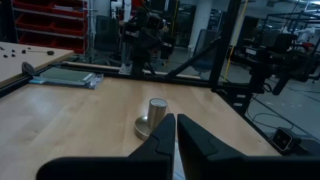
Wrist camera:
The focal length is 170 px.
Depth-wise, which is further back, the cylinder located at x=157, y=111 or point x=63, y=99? Point x=63, y=99
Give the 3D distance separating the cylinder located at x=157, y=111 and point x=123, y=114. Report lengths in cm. 13.1cm
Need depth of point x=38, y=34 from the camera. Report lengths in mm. 2969mm
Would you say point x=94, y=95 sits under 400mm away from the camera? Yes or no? No
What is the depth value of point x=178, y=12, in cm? 440.1cm
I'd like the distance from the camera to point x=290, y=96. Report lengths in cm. 363.4cm
